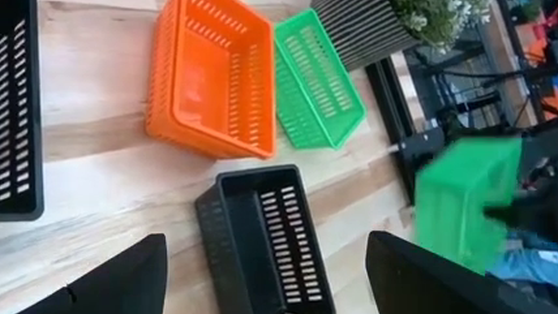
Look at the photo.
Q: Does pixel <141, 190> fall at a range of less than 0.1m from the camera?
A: no
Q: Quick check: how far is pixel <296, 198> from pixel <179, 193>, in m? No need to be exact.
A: ~0.12m
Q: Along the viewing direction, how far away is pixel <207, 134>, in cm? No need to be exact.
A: ~35cm
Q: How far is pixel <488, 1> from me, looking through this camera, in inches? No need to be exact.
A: ~23in
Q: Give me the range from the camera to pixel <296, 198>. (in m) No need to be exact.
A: ~0.43m
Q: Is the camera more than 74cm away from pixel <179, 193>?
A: no
